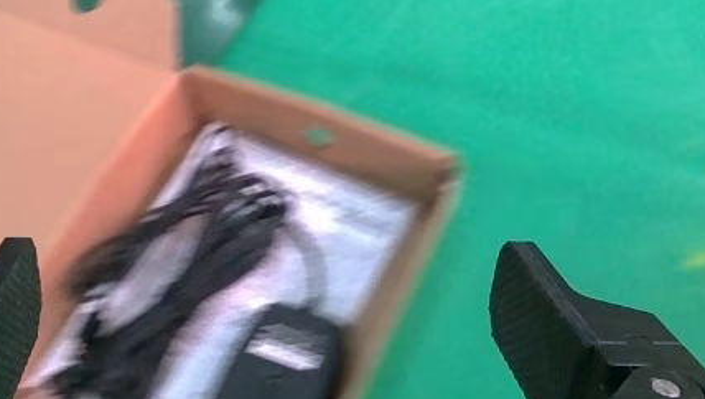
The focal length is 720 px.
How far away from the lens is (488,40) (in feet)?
1.48

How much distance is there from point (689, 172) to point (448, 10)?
0.17 meters

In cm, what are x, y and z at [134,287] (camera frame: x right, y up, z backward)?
(-12.2, -4.9, -38.6)

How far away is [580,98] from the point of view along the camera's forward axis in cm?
42.7

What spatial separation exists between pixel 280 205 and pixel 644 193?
18.8 centimetres

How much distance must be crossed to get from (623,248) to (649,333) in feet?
0.89

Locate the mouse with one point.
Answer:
(272,394)

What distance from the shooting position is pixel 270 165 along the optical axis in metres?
0.42

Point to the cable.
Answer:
[162,266]

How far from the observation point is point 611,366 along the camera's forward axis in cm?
11.9

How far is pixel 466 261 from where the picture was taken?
0.39 metres

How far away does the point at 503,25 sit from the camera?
456 mm

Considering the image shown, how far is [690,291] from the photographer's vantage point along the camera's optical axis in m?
0.37

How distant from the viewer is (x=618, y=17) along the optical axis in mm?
449

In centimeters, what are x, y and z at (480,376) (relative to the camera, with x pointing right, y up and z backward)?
(6.0, -8.6, -36.2)

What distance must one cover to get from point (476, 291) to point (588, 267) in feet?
0.18
